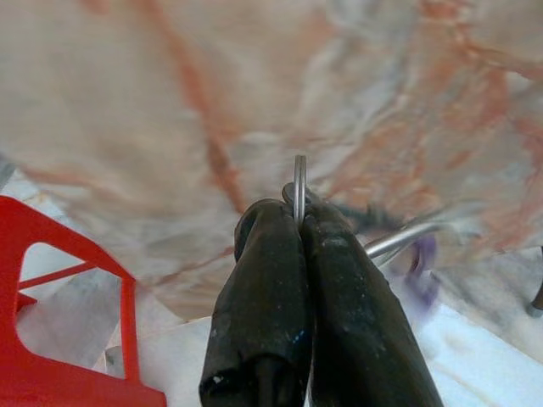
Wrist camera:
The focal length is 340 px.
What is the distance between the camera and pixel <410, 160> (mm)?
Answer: 294 millimeters
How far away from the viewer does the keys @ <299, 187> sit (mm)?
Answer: 96 millimeters
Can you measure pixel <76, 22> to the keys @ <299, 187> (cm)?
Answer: 14.1 centimeters
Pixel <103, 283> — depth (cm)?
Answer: 82.4 centimeters
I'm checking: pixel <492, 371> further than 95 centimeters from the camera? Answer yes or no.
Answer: no
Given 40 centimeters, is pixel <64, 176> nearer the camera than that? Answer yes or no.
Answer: yes
